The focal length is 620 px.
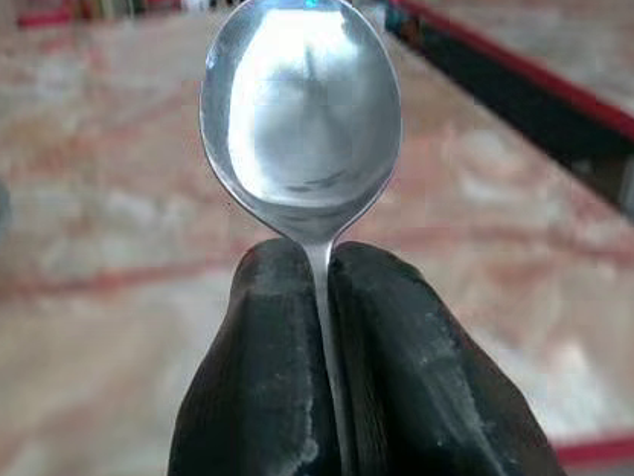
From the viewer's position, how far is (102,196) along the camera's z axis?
42.8 centimetres

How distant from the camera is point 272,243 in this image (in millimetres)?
99

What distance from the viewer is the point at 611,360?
28.7 cm

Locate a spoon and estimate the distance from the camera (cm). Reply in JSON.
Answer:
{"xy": [302, 115], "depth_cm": 12.7}

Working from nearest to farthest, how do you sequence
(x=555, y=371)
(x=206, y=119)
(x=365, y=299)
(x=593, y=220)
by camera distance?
(x=365, y=299) → (x=206, y=119) → (x=555, y=371) → (x=593, y=220)

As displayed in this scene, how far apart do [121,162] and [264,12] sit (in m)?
0.378

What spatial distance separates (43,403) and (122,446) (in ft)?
0.153

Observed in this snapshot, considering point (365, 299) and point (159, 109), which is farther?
point (159, 109)

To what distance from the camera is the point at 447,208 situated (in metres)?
0.405

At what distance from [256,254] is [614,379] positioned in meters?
0.234

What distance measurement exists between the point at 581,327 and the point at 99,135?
1.350 ft

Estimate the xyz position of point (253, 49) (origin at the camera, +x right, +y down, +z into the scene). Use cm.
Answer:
(-1.3, -3.9, 12.7)

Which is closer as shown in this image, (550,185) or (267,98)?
(267,98)

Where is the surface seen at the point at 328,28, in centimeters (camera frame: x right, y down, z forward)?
(0.2, -4.4, 13.0)

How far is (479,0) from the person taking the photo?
3.156 feet

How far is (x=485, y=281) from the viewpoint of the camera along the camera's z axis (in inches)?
13.25

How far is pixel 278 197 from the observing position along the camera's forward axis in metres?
0.121

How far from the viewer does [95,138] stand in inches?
20.65
